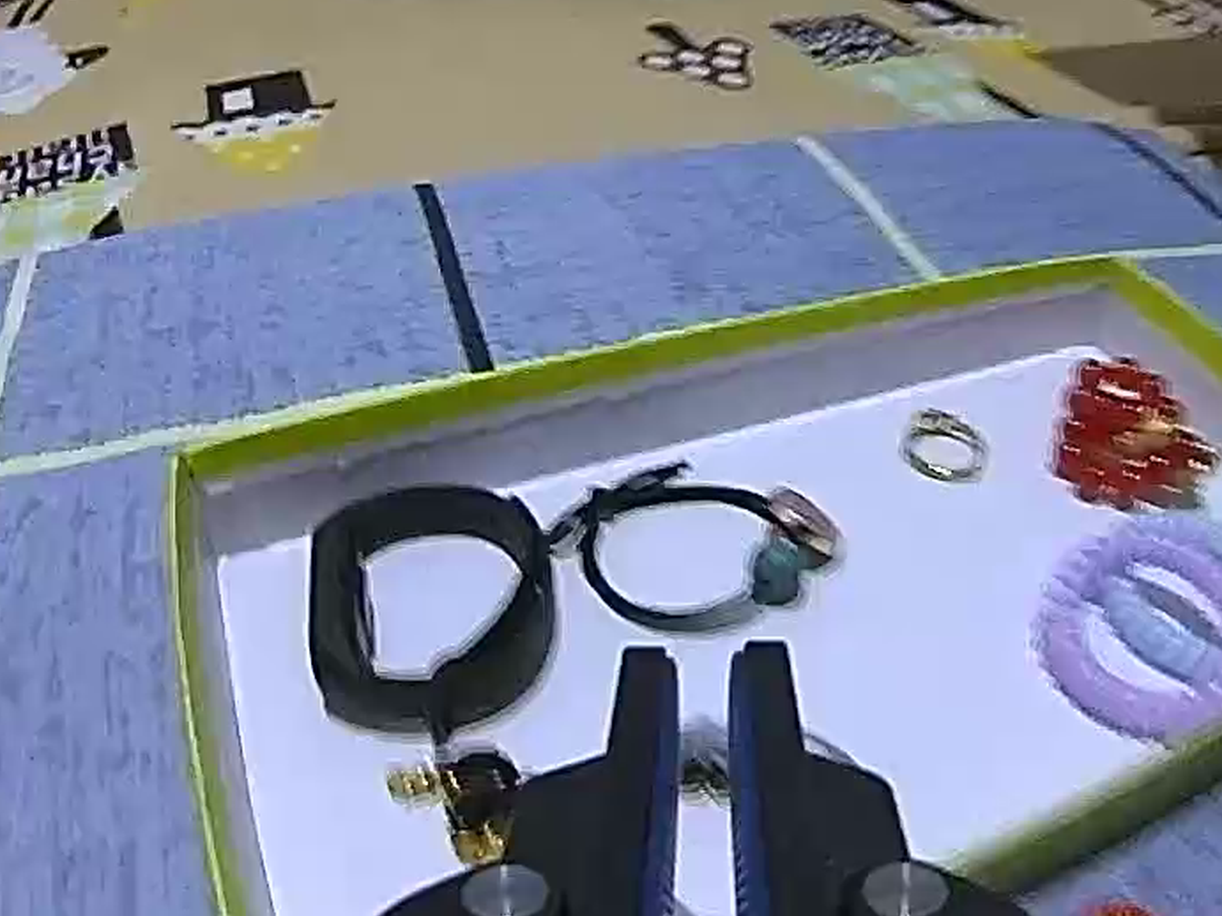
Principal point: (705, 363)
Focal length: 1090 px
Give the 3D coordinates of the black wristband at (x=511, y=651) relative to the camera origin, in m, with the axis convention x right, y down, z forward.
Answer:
(-0.037, 0.052, 0.214)
